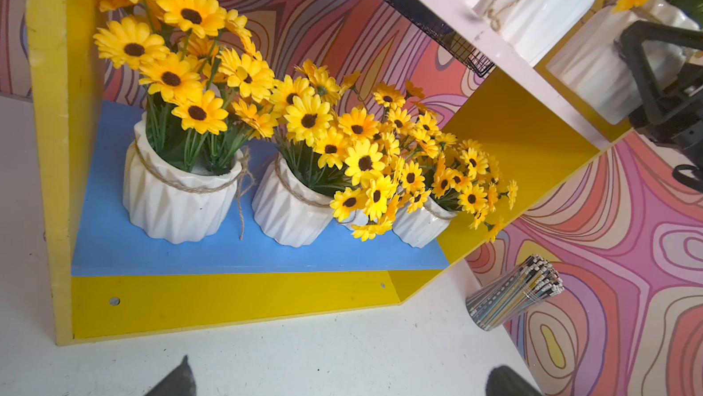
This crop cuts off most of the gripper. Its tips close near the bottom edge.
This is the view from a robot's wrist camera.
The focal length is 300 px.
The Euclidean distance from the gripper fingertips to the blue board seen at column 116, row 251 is 234 millimeters.
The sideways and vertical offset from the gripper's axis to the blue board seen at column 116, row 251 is 181 millimeters to the left and 48 millimeters down.
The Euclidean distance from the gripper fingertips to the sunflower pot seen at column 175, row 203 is 200 millimeters.
